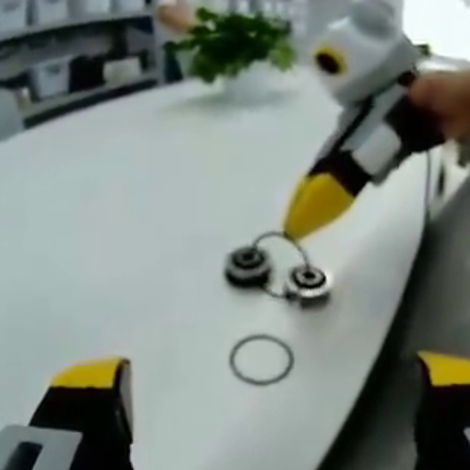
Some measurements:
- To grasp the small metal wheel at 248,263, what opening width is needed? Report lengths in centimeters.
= 3.9
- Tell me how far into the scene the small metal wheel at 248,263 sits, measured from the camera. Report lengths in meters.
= 0.278
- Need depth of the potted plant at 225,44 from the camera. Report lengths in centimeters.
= 81.0
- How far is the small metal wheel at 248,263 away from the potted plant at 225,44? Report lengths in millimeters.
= 746
